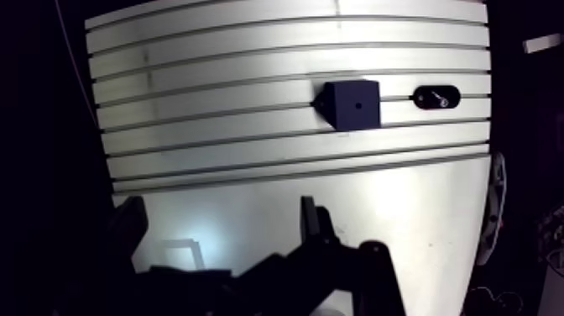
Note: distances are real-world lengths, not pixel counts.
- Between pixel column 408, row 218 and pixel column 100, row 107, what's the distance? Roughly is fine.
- 651 millimeters
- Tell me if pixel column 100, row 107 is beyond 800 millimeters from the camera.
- No
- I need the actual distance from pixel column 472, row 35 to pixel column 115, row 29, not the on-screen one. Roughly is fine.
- 689 millimeters
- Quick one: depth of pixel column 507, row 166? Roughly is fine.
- 1630 millimeters
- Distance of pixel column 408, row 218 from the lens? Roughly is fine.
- 619 millimeters
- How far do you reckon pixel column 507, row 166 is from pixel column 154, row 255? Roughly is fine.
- 1968 millimeters
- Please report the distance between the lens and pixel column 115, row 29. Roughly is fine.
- 495 millimeters
